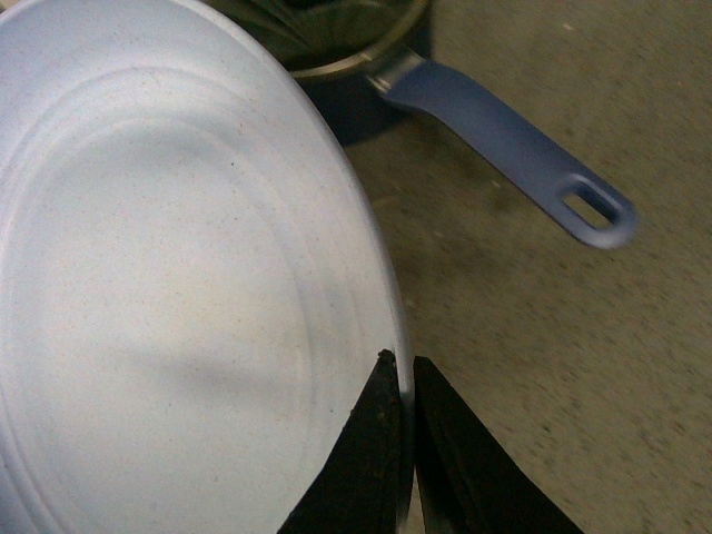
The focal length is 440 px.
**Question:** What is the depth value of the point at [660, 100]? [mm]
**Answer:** 316 millimeters

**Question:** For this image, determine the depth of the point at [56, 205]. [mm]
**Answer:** 164 millimeters

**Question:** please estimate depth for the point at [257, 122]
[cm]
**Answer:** 12.0 centimeters

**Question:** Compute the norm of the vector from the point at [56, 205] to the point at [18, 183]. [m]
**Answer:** 0.022 meters

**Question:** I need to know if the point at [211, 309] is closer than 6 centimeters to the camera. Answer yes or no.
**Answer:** no

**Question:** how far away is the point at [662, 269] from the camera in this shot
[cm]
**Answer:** 27.7 centimeters

